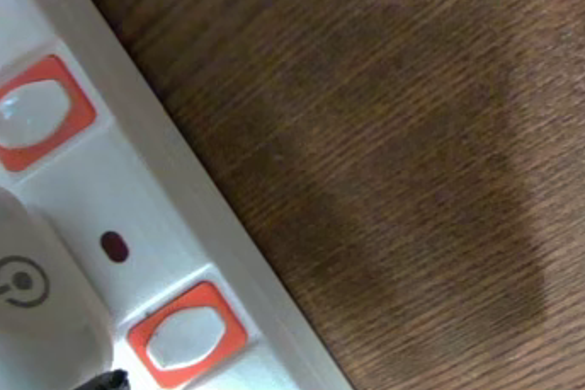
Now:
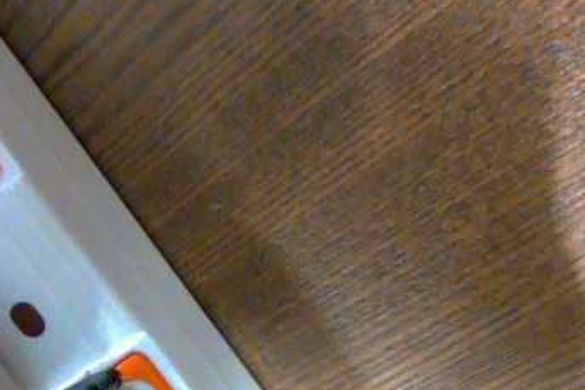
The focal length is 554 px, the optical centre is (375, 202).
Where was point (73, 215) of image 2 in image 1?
[156, 158]
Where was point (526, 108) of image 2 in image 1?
[560, 68]
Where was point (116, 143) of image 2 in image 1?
[192, 100]
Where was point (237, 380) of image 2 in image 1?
[290, 316]
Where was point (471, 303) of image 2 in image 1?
[506, 249]
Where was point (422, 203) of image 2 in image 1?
[464, 155]
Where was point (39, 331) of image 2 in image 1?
[124, 257]
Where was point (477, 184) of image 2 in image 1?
[514, 138]
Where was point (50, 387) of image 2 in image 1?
[129, 309]
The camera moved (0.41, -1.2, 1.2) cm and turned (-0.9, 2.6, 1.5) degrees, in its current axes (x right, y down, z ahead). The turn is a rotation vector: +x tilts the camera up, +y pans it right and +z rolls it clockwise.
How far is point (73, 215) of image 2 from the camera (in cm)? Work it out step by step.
Match in image 1: (156, 158)
Lens distortion: small
With the camera's turn undone = (156, 158) rotated by (0.9, -2.6, -1.5) degrees = (125, 154)
Disparity in y = 154 - 215 = -61 px
Pixels from centre = 154 - 202 = -48 px
Depth = (focal length · move down - pixels from centre · move ahead) / disparity = (554 · (-1.2) - (-48) · 1.2) / (-61) = (-664.8 - (-57.6)) / (-61) = -607.2 / (-61) = 10.0 cm
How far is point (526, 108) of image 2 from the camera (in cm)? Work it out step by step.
Match in image 1: (560, 68)
Lens distortion: small
With the camera's turn undone = (560, 68) rotated by (0.9, -2.6, -1.5) degrees = (530, 56)
Disparity in y = 56 - 108 = -52 px
Pixels from centre = 56 - 202 = -146 px
Depth = (focal length · move down - pixels from centre · move ahead) / disparity = (554 · (-1.2) - (-146) · 1.2) / (-52) = (-664.8 - (-175.2)) / (-52) = -489.6 / (-52) = 9.4 cm
